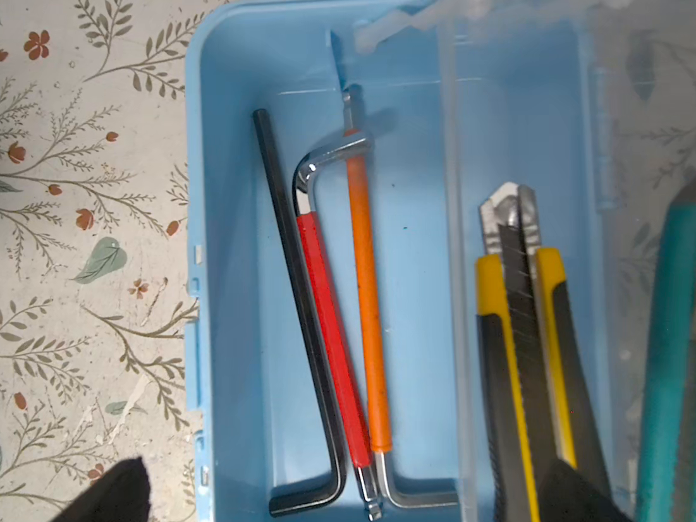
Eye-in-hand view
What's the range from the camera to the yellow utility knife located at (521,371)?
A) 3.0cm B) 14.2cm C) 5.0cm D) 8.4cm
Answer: B
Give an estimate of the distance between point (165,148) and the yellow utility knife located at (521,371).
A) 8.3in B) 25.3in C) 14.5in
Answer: A
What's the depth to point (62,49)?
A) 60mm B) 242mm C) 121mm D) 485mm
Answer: B
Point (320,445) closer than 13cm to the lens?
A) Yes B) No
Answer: B
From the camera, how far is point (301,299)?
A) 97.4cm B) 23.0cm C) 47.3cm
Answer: B
